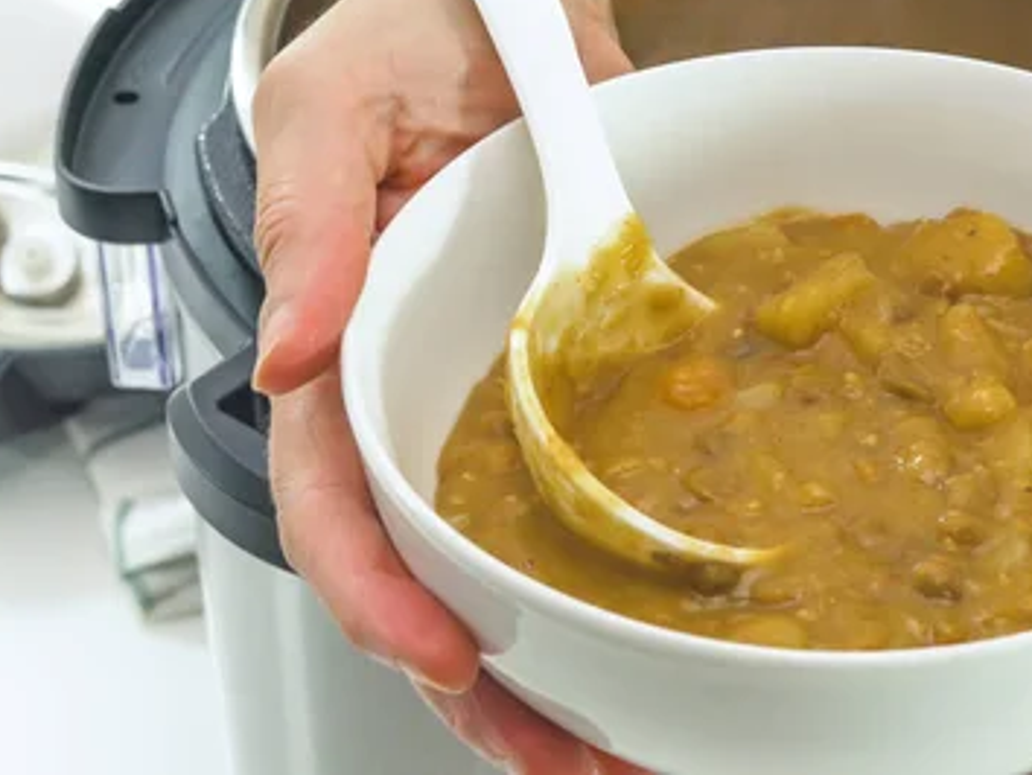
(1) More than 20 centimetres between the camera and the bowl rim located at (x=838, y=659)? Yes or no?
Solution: yes
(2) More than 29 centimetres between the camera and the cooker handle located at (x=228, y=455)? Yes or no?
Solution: yes
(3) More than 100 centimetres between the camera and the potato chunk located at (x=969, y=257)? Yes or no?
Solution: no
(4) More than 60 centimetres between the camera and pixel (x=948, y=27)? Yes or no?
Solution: yes
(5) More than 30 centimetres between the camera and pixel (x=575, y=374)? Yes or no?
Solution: yes
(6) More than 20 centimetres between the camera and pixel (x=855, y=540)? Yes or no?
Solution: yes
